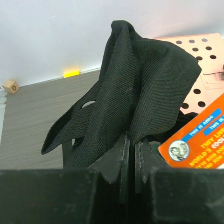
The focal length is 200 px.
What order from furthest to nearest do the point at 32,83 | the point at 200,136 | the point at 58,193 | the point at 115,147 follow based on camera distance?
the point at 32,83 > the point at 200,136 > the point at 115,147 > the point at 58,193

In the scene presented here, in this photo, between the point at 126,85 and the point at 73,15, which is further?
the point at 73,15

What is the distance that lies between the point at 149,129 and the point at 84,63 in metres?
0.590

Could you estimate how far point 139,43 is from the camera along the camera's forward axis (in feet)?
0.533

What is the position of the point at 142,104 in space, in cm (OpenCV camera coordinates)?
(2.0, -0.5, 12.9)

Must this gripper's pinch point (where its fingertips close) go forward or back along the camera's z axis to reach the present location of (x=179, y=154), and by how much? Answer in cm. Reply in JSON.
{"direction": "forward", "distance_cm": 5.2}

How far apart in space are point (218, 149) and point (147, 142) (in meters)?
0.102

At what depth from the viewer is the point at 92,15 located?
562 millimetres

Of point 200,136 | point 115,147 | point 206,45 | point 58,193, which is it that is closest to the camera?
point 58,193

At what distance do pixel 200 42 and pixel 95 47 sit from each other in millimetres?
340

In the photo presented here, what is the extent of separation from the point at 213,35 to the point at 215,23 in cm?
4.4

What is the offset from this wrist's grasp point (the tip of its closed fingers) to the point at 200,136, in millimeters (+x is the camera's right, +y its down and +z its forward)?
(76, 6, 46)

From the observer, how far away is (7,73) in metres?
0.653

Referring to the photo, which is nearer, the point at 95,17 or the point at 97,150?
the point at 97,150

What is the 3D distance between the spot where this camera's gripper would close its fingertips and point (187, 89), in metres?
0.057

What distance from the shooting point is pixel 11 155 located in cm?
53.9

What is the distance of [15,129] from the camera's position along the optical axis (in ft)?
1.928

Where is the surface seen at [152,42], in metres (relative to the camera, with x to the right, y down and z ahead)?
(0.034, -0.058, 0.165)

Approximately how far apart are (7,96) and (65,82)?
0.184m

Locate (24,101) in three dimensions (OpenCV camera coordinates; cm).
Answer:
(-26.3, -3.2, 64.7)

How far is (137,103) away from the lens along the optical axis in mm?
136

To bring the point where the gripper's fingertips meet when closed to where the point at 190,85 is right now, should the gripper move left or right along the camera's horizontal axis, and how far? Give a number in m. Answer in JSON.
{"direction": "right", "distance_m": 0.047}

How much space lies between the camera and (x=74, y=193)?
0.035 metres

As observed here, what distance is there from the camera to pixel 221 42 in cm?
61.4

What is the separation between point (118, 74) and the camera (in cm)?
13.6

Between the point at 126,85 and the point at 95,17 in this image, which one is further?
the point at 95,17

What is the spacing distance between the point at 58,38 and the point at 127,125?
0.541 meters
